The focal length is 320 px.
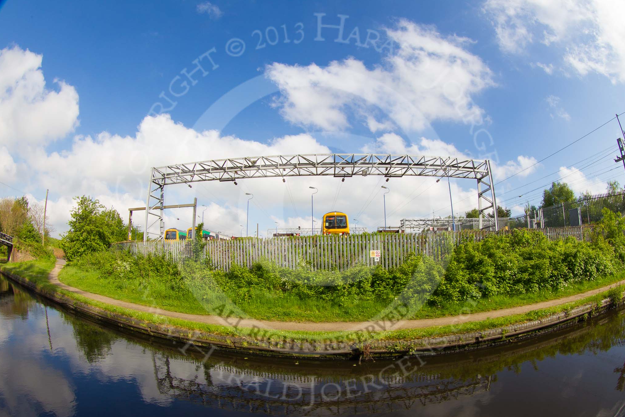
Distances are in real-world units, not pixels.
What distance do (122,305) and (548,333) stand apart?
14932 millimetres

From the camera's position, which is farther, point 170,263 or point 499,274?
point 170,263

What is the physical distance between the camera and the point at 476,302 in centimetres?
1059

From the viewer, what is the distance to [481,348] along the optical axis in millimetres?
8229

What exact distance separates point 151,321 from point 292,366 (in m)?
5.39

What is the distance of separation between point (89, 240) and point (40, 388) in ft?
68.9

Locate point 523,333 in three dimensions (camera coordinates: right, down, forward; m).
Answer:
(5.76, 3.43, 8.81)

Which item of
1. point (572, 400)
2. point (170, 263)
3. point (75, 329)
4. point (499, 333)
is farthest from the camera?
point (170, 263)

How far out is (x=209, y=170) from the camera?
72.5 feet

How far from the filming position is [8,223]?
2145 inches

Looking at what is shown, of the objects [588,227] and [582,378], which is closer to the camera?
[582,378]

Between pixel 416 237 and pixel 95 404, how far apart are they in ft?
35.5

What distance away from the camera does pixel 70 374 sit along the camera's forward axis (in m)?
7.21

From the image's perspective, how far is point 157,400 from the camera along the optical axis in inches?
238

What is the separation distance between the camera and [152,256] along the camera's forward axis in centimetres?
1740

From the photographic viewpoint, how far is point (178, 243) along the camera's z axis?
16213 mm

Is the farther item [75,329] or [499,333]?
[75,329]

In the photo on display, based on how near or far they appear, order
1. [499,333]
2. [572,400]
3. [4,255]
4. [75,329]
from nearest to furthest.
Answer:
[572,400] → [499,333] → [75,329] → [4,255]

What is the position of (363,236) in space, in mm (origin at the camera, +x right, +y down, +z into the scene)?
(2028, 1136, 12767)

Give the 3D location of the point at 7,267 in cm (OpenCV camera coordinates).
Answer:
(-3190, 624, 3363)

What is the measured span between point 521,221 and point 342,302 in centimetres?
2586

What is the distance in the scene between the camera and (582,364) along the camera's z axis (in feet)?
23.2

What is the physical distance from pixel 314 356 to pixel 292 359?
1.78 feet
